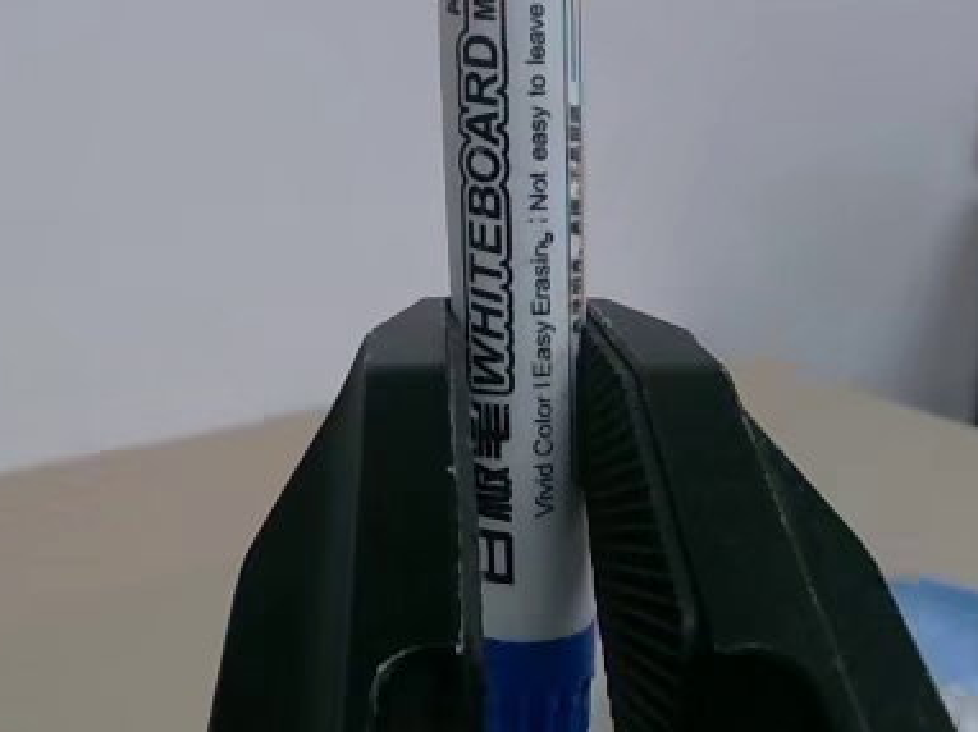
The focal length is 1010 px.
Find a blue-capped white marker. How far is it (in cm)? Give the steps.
Location: (515, 246)
Edges: (450, 246), (583, 244)
Size in the image = sqrt((583 - 450)^2 + (246 - 244)^2) = 133 px
Real size ≈ 1.2 cm
Depth = focal length * real size / size in the image = 1010 * 1.2 / 133 = 9.1 cm
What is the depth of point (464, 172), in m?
0.09
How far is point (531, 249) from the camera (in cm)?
8.7
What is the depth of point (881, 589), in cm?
6.3
